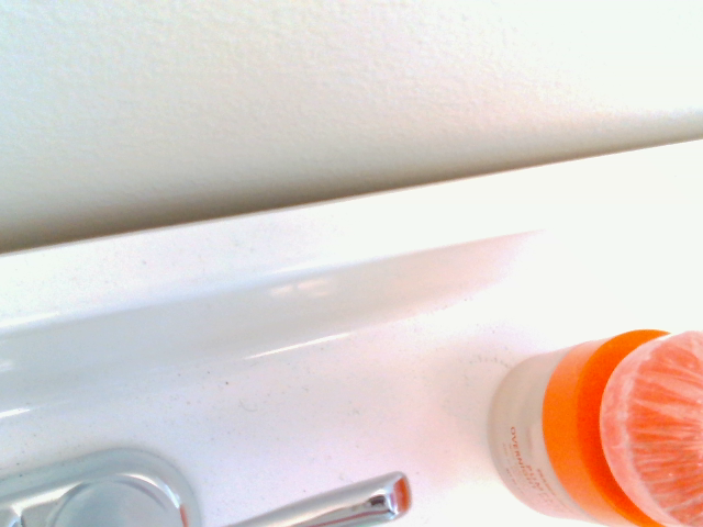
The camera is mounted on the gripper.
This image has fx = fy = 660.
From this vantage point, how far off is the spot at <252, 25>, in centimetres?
Estimated at 14.9 cm.
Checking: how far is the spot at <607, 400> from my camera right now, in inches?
It's roughly 6.7 in from the lens.
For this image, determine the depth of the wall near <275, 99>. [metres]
0.166 m or so.
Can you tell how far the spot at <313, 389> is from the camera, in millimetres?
217 mm.
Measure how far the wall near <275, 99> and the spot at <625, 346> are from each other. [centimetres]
Around 11.4 cm, point to point.
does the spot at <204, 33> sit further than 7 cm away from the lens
yes
